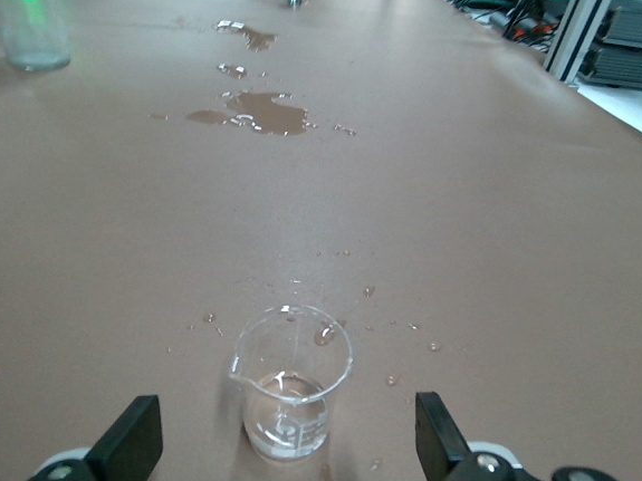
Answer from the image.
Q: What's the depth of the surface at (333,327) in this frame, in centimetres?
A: Around 27.3 cm.
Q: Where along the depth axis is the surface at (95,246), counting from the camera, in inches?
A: It's roughly 12.1 in from the lens.
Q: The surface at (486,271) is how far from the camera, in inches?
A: Somewhere near 13.0 in.
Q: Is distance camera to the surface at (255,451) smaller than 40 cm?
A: yes
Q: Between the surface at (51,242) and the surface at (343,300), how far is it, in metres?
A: 0.212 m or so.
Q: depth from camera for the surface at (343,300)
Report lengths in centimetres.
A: Approximately 29.2 cm.
